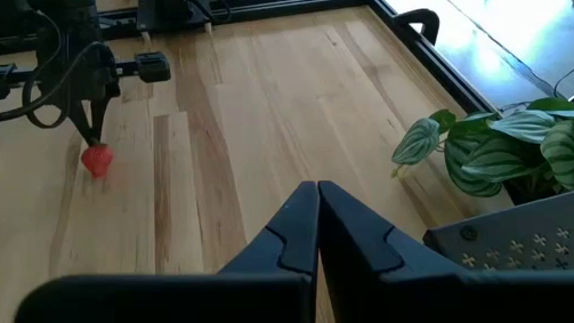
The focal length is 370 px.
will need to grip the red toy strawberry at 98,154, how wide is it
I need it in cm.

around 3.2 centimeters

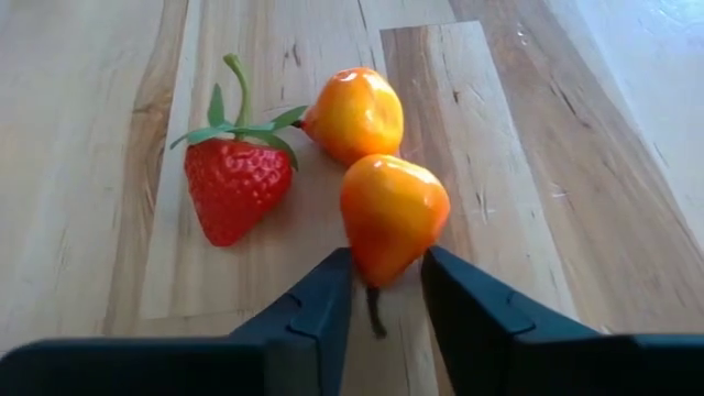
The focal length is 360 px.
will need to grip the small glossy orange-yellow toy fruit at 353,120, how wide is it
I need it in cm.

around 2.9 centimeters

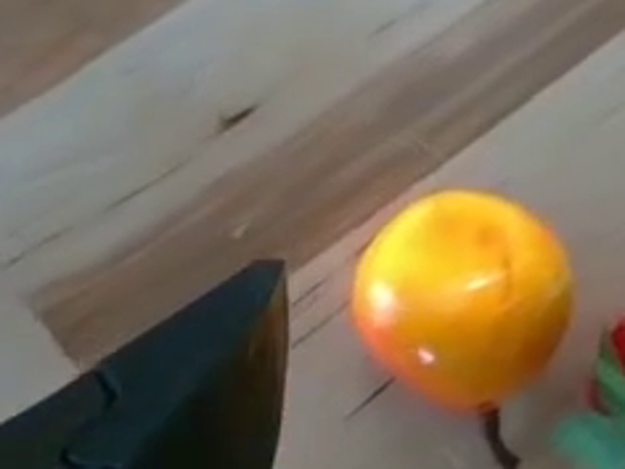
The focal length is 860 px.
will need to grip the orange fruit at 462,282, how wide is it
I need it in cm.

around 3.0 centimeters

